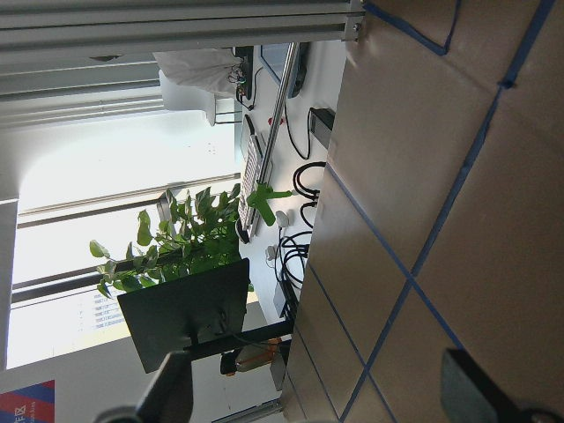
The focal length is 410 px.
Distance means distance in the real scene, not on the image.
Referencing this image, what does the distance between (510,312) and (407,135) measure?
0.671ft

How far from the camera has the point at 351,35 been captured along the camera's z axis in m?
0.481

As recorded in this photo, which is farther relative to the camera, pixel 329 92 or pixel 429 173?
pixel 329 92

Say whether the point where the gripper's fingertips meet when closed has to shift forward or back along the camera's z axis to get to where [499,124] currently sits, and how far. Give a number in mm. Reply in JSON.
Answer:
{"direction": "forward", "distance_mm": 177}

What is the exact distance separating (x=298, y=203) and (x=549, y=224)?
0.720 meters

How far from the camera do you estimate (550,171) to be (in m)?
0.304

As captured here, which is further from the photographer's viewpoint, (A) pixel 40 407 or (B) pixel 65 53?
(A) pixel 40 407

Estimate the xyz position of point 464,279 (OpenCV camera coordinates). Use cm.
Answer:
(18.2, 6.9, 41.2)

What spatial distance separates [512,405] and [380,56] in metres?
0.424

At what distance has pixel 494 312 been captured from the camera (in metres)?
0.383

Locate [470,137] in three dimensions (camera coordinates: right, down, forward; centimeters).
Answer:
(16.8, -6.7, 36.9)

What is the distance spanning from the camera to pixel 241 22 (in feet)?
1.380

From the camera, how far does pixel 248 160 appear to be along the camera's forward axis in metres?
1.278

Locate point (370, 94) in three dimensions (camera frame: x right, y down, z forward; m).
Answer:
(0.105, -0.142, 0.499)

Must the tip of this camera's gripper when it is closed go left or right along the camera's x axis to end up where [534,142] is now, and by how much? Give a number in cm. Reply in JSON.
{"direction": "right", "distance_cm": 17.9}

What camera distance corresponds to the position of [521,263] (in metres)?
0.344

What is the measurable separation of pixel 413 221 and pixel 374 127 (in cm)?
12.7

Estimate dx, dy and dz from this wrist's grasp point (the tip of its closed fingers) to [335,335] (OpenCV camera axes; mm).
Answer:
(83, 171, 598)

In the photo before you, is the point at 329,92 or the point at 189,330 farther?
the point at 189,330

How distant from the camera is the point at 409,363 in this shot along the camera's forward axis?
53.9cm

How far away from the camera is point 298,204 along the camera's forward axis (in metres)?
1.019

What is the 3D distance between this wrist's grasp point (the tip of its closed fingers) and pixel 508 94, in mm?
278

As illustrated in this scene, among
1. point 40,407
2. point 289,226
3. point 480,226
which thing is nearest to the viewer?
point 480,226

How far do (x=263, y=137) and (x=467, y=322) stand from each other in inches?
33.30

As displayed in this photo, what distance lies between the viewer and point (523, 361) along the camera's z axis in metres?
0.362

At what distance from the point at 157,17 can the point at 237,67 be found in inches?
33.04

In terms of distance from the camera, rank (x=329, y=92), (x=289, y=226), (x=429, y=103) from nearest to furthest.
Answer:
(x=429, y=103) → (x=329, y=92) → (x=289, y=226)
